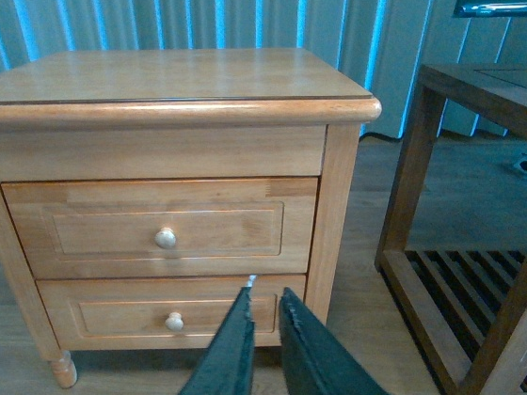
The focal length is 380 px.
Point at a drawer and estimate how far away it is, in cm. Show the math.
Pixel: (88, 229)
Edge pixels: (17, 231), (311, 224)
Span in the image = sqrt((311 - 17)**2 + (231 - 224)**2) = 294 px
True span ~ 36.9 cm
Depth = focal length * true span / span in the image = 380 * 36.9 / 294 = 47.7 cm
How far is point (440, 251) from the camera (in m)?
0.86
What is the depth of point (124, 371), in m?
0.68
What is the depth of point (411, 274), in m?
0.80
